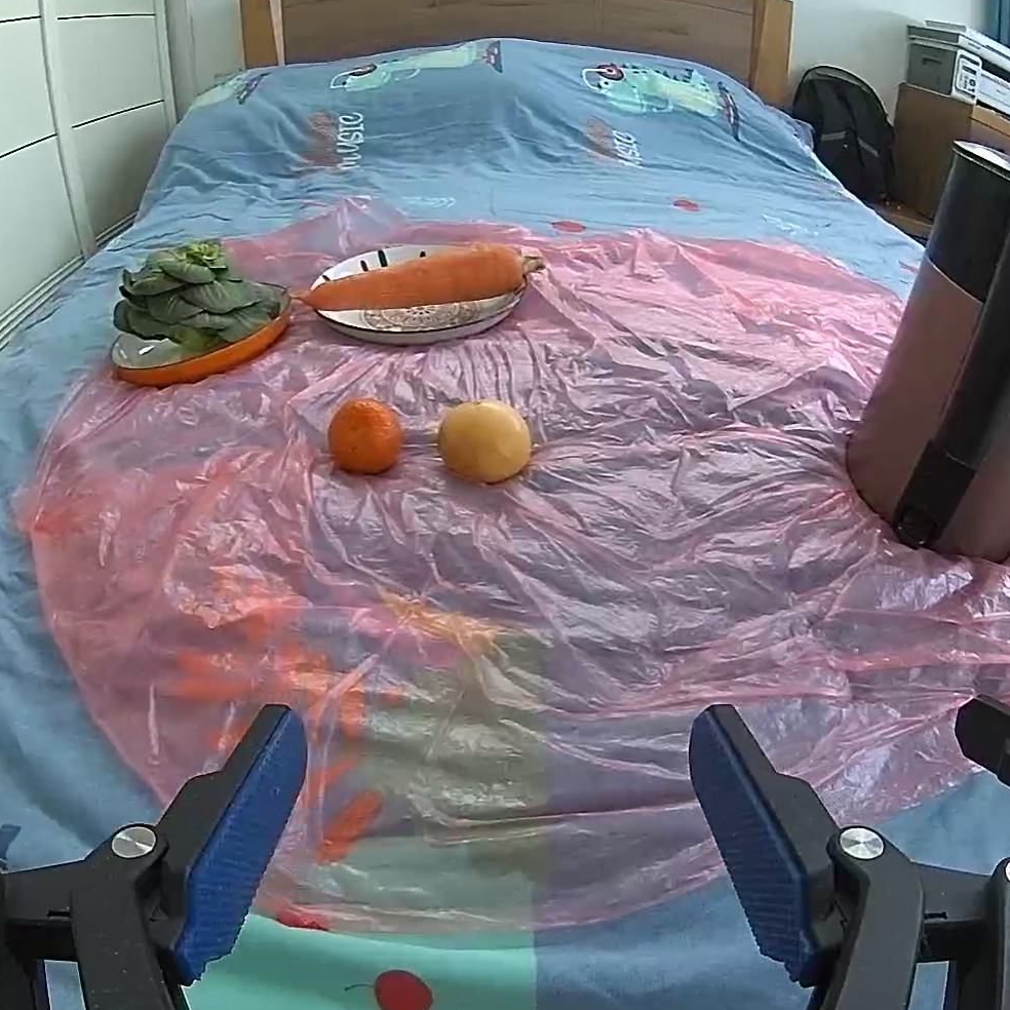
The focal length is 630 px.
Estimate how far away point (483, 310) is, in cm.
51.0
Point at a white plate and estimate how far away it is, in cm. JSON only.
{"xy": [417, 325], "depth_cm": 48.8}
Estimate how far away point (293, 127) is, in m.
0.98
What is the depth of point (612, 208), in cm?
75.7
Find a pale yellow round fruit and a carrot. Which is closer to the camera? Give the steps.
Pale yellow round fruit: pixel (486, 441), depth: about 34.7 cm
Carrot: pixel (474, 269), depth: about 49.8 cm
Comparison: 34.7 < 49.8
Closer to the camera: pale yellow round fruit
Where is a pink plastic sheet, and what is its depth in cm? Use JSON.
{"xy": [497, 663], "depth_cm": 27.3}
